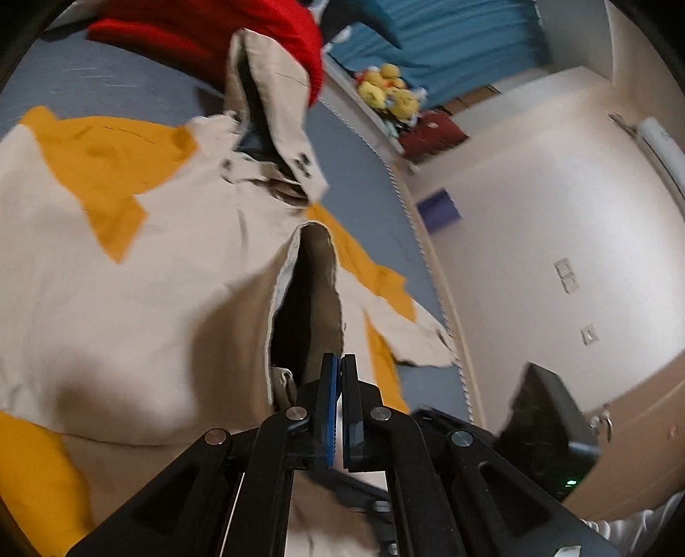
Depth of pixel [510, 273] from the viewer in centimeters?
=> 118.4
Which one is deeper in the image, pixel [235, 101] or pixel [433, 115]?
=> pixel [433, 115]
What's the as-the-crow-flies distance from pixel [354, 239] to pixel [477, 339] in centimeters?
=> 99.3
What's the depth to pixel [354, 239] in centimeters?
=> 58.7
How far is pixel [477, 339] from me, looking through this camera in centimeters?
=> 121.8
